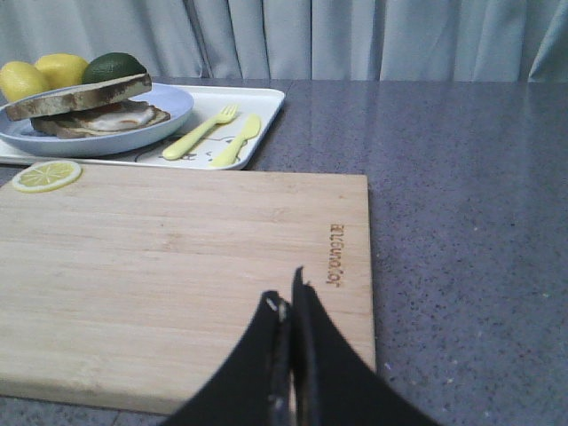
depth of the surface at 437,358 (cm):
24.6
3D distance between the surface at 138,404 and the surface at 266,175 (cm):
23.3
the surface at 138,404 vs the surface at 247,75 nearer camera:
surface at 138,404
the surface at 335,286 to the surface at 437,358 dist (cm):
6.9
